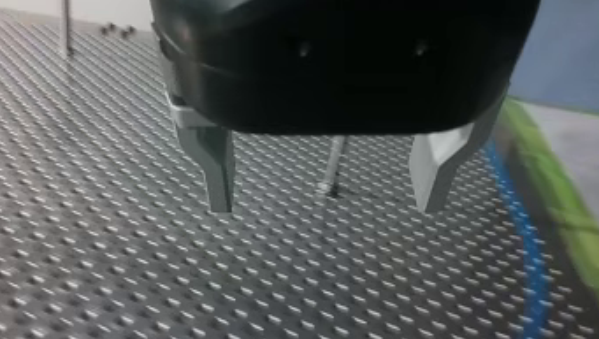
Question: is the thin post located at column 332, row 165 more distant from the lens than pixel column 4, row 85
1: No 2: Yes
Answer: 1: No

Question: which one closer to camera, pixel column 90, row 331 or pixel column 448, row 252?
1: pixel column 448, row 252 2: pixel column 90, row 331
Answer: 2: pixel column 90, row 331

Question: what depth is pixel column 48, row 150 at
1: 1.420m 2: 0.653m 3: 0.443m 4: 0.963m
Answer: 3: 0.443m

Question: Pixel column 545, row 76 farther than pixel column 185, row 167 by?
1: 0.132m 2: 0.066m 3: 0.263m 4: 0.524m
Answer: 4: 0.524m

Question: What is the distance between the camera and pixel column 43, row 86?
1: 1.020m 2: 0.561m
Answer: 2: 0.561m

